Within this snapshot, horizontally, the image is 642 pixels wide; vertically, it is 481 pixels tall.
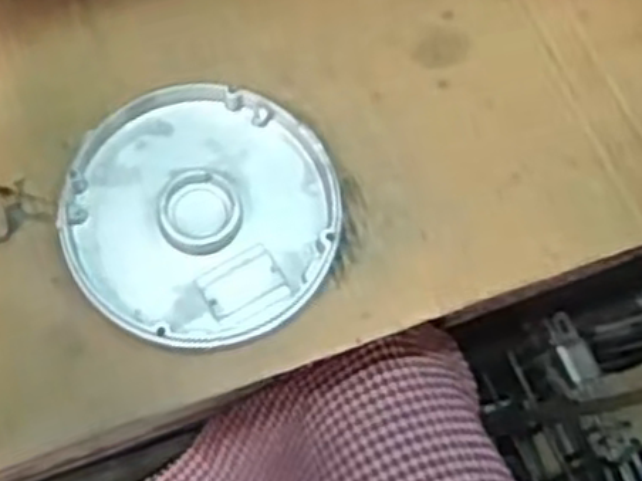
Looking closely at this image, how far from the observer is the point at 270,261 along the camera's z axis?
51.0 centimetres

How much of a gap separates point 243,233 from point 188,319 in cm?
5.4

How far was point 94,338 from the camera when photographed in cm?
49.9

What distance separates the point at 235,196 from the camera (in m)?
0.517

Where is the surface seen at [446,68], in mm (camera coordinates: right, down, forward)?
(68, -95, 560)

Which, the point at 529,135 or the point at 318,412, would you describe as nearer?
the point at 529,135

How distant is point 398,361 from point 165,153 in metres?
0.222

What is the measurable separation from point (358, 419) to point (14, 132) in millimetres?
276

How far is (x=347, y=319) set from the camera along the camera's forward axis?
1.671ft

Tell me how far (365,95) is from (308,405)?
21.8cm

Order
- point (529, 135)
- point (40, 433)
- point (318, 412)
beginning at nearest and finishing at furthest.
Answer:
1. point (40, 433)
2. point (529, 135)
3. point (318, 412)

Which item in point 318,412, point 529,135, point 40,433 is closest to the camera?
point 40,433

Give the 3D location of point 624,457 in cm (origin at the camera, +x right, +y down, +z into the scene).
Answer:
(23.4, 17.0, 82.4)

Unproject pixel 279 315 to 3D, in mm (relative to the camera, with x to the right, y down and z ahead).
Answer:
(-22, 37, 501)

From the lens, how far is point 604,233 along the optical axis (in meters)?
0.528

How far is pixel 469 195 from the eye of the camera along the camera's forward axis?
1.762 feet

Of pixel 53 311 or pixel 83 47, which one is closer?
pixel 53 311

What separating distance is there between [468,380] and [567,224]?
19.7 cm

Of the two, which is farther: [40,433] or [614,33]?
[614,33]

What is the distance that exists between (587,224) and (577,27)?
4.80 inches

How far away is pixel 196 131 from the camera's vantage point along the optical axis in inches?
20.91

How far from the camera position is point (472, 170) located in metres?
0.542

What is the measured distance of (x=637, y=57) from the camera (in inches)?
22.53
